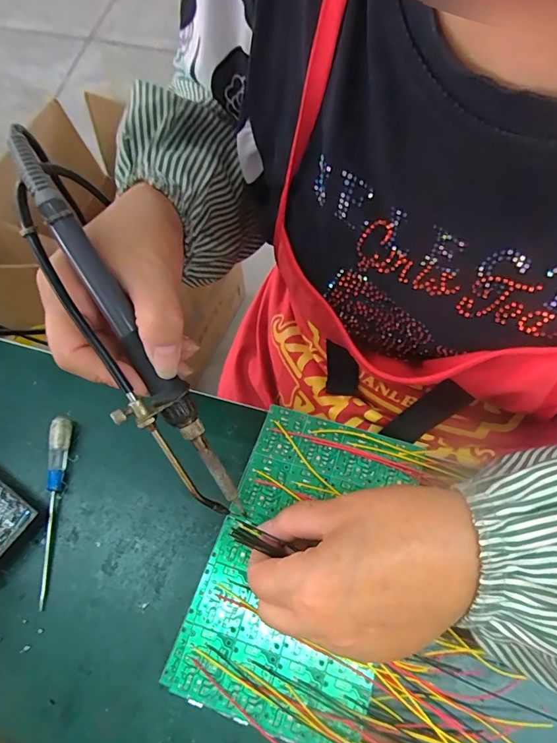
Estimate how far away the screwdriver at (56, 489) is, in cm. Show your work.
Edge pixels: (54, 418), (43, 610)
Actual size across the line of sight ≈ 13.1 cm
Size in the image = √((54 - 43)² + (610 - 418)²) = 192 px
Focal length ≈ 420 px
Depth = focal length · actual size / size in the image = 420 · 13.1 / 192 = 28.7 cm
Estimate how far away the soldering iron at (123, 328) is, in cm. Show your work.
Edge pixels: (29, 133), (192, 494)
Actual size across the line of sight ≈ 19.4 cm
Size in the image = √((192 - 29)² + (494 - 133)²) = 396 px
Depth = focal length · actual size / size in the image = 420 · 19.4 / 396 = 20.6 cm
